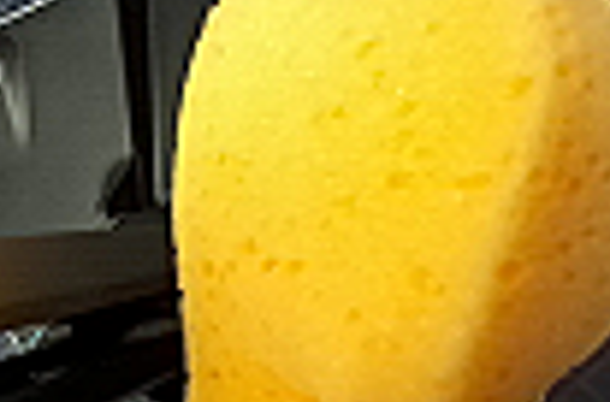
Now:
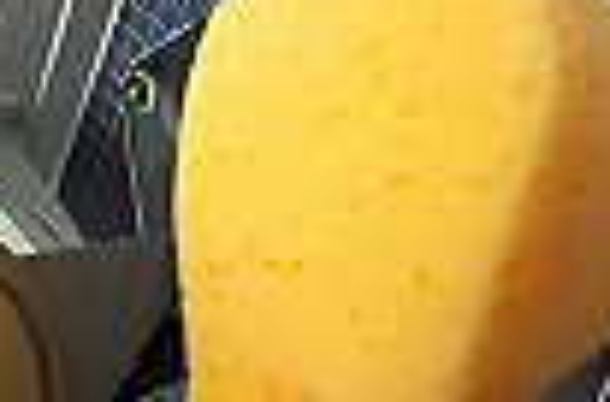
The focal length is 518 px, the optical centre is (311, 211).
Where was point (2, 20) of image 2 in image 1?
out of view
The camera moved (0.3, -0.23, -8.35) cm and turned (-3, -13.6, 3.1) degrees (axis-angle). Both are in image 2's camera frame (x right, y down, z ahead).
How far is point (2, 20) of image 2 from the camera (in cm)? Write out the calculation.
Match in image 1: out of view, so can't triangulate
Depth ≈ 92.7 cm
